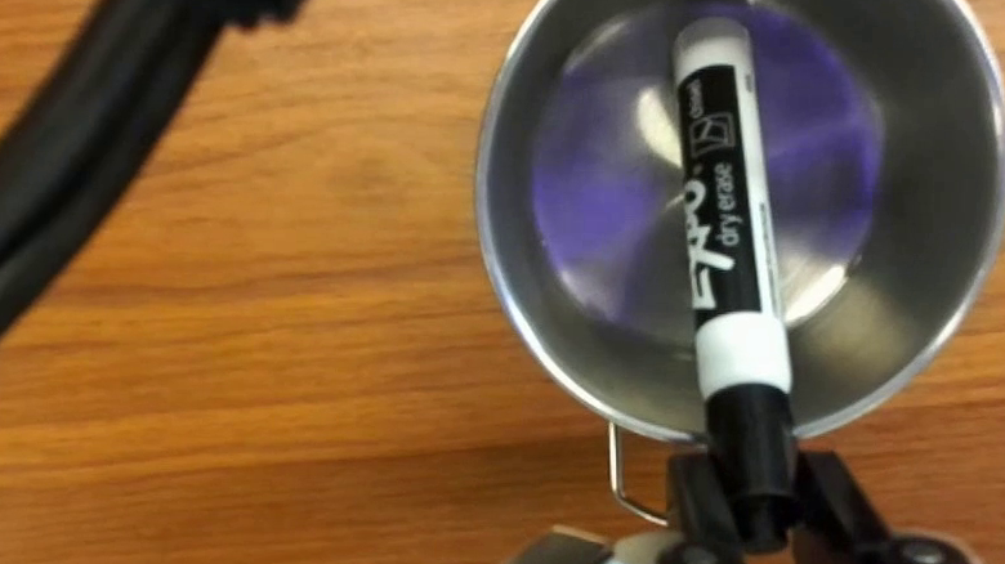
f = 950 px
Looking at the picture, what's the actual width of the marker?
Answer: approx. 1.6 centimeters
